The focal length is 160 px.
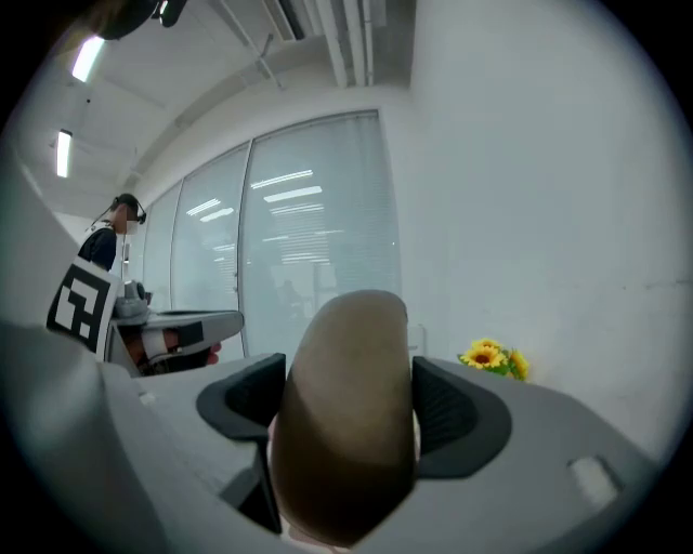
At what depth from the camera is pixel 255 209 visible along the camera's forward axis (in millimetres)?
1033

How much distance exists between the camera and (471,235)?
1.916ft

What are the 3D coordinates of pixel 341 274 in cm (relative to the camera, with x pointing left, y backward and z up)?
(3.7, -92.1, 1.6)

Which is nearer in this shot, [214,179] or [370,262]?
[370,262]

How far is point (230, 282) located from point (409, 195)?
132.8cm

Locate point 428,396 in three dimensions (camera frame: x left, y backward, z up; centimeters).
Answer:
(-3.7, -6.1, -5.5)

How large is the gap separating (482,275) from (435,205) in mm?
486

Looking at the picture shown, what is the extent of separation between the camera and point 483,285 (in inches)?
20.65

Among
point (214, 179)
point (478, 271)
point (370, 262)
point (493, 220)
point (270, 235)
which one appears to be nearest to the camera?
point (493, 220)

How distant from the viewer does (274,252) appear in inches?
39.19

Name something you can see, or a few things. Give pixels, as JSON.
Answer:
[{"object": "tan glasses case", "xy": [349, 412]}]

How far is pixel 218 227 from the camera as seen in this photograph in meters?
1.08

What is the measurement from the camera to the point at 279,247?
3.247 feet

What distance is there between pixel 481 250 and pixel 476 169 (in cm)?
34.9

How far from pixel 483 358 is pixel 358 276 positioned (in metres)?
0.69

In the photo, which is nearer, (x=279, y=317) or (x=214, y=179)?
(x=279, y=317)

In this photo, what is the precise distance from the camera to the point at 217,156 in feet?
3.61

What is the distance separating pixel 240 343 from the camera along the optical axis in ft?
3.31
